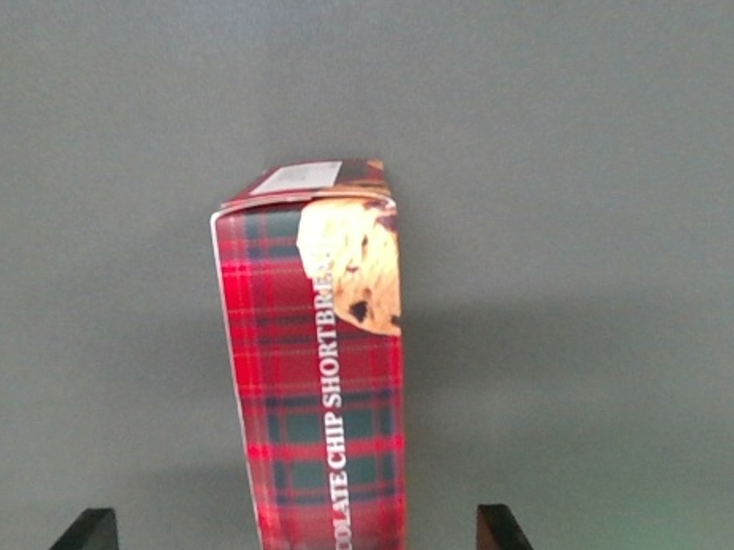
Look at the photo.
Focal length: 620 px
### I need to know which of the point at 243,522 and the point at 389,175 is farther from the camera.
the point at 243,522

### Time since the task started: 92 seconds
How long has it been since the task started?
It has been 92 seconds since the task started.

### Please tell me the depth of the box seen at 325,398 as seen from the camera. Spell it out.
fifteen centimetres

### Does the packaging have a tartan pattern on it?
Yes, it does.

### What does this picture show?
A red tartan box of chocolate chip shortbread is in front of a plain grey surface, with two dark gripper tips at the bottom edge.

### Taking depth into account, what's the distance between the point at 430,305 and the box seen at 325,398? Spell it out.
nine centimetres

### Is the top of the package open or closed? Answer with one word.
Closed

